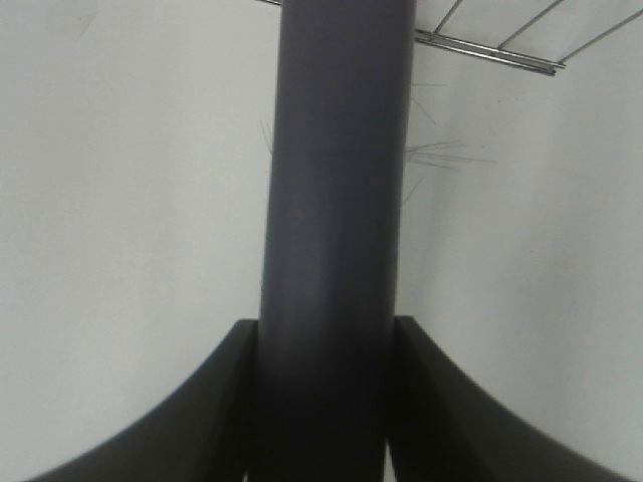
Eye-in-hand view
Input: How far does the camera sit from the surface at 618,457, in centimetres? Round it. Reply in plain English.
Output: The estimated depth of the surface at 618,457 from the camera is 33 cm.
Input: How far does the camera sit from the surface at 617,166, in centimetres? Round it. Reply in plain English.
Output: The estimated depth of the surface at 617,166 from the camera is 32 cm.
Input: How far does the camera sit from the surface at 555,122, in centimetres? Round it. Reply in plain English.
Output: The estimated depth of the surface at 555,122 from the camera is 31 cm.
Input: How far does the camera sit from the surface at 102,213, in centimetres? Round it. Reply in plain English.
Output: The estimated depth of the surface at 102,213 from the camera is 29 cm.
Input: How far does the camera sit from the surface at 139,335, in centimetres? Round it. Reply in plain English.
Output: The estimated depth of the surface at 139,335 from the camera is 29 cm.
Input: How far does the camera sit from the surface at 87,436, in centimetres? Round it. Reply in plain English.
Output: The estimated depth of the surface at 87,436 from the camera is 29 cm.
